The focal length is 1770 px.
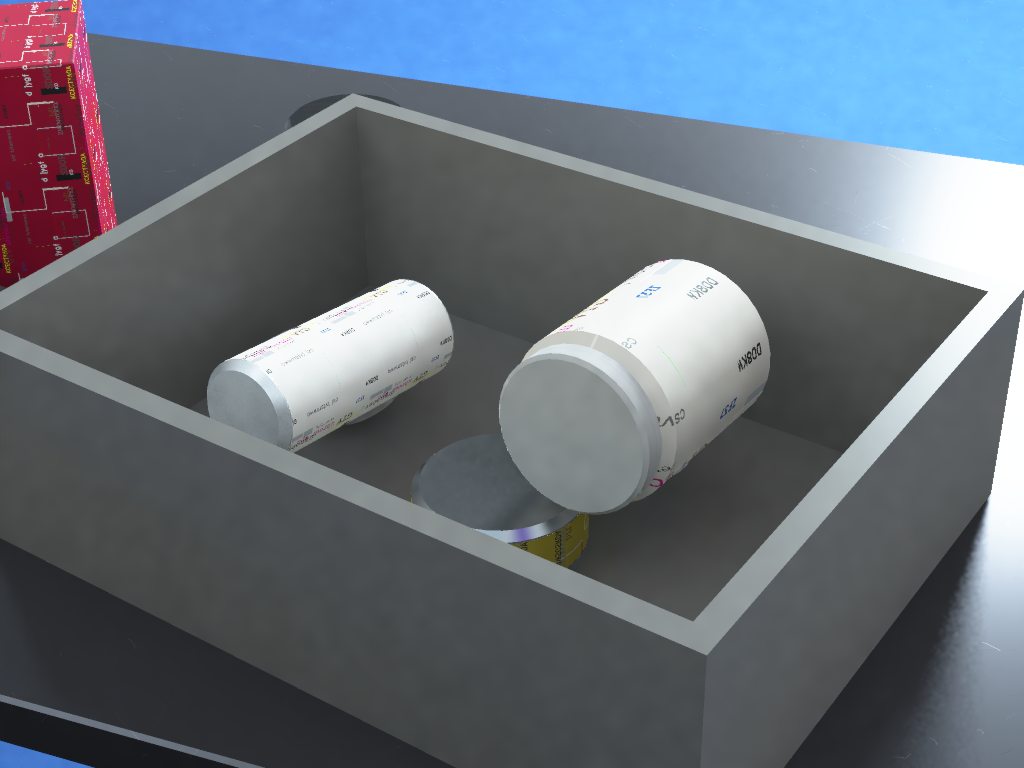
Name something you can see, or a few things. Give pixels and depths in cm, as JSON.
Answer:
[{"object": "can", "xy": [334, 366], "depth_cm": 84.1}]

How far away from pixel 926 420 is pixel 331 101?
58.1 centimetres

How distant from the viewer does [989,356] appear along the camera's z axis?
80.8 cm

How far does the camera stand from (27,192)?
3.315ft

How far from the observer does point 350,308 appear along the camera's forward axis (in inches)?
34.57

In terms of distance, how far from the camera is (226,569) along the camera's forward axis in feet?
2.52

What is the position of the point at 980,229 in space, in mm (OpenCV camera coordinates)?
(295, -97, 1116)

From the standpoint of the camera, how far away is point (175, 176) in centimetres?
119.6

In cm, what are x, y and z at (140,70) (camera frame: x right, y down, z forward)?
(-28.1, -23.7, 134.3)

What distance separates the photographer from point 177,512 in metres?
0.77

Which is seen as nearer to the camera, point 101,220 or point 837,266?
point 837,266

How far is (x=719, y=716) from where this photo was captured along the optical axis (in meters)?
0.65

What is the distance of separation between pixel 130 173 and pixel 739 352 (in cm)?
54.1

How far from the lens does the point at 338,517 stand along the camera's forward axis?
70.5 cm

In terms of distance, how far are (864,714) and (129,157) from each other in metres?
0.69

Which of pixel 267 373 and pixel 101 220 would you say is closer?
pixel 267 373

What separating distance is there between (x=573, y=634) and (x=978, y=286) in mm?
292

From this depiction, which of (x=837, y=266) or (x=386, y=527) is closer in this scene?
(x=386, y=527)
